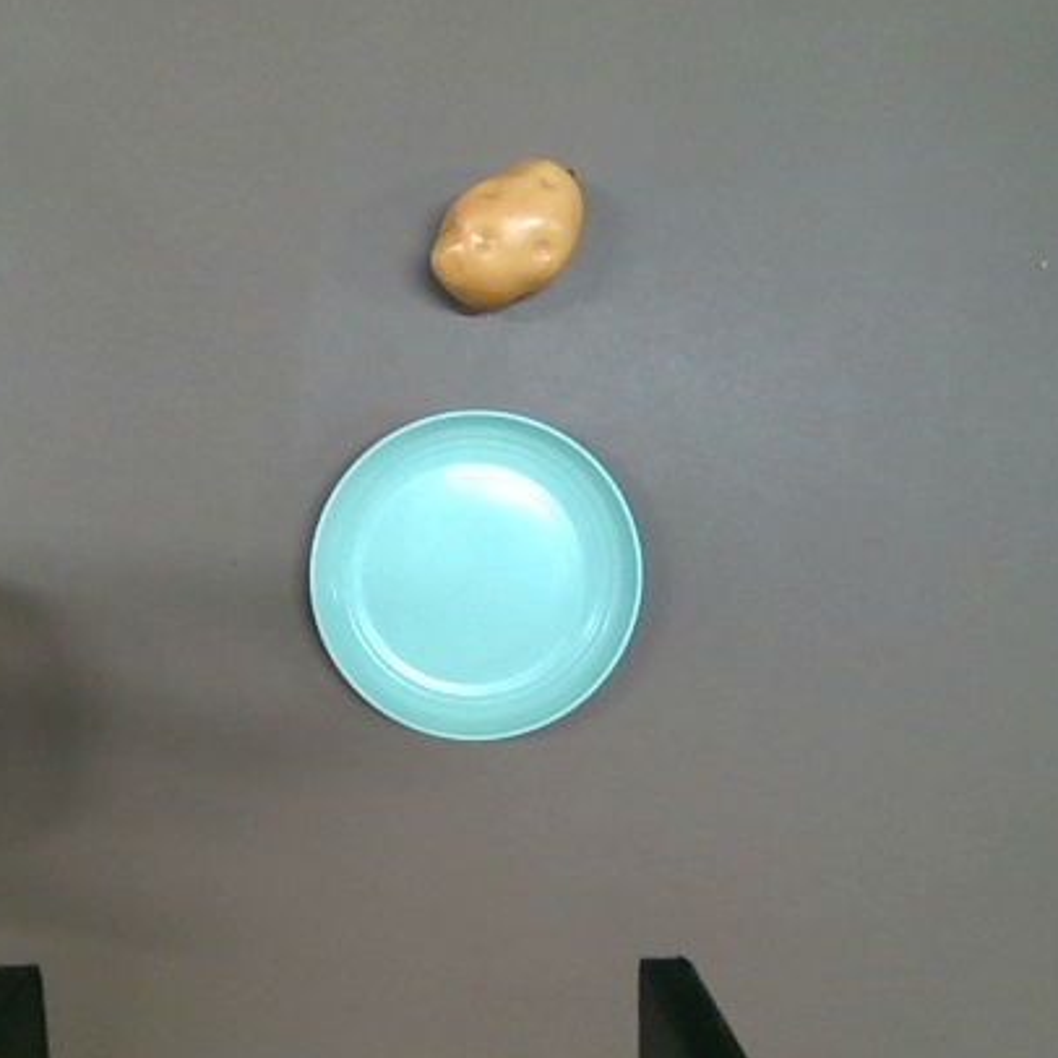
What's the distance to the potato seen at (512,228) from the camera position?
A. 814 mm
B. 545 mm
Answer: B.
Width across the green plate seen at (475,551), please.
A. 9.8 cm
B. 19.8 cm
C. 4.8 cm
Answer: B.
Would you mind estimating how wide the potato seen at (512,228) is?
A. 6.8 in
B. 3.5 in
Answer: B.
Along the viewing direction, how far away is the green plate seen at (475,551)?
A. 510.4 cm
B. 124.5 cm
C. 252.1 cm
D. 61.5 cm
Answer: D.
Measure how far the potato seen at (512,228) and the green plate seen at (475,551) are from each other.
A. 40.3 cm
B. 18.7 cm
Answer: B.
